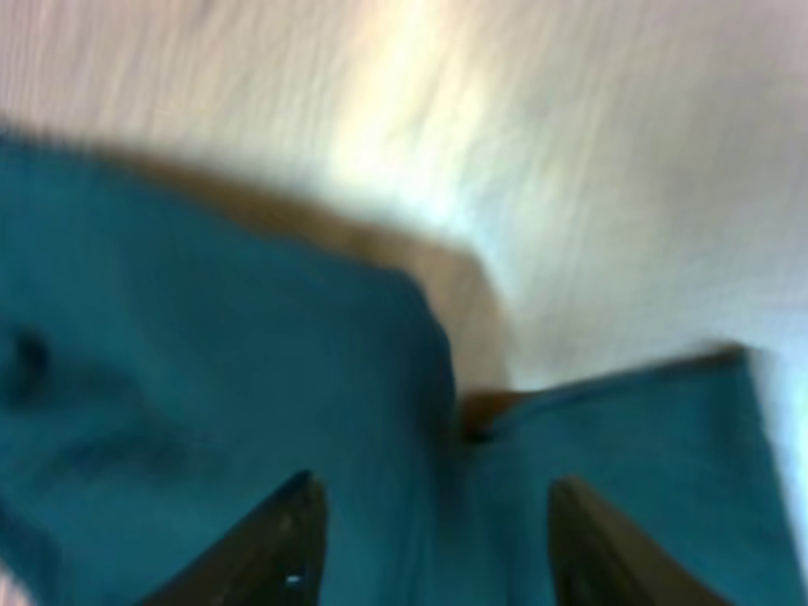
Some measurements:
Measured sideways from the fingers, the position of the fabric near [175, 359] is 0.092 meters left.
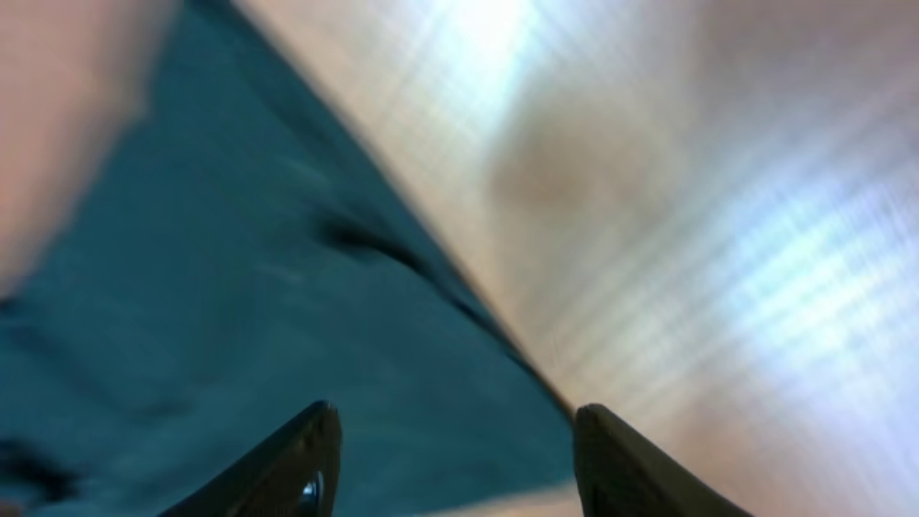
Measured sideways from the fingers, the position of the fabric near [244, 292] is 0.098 meters left.
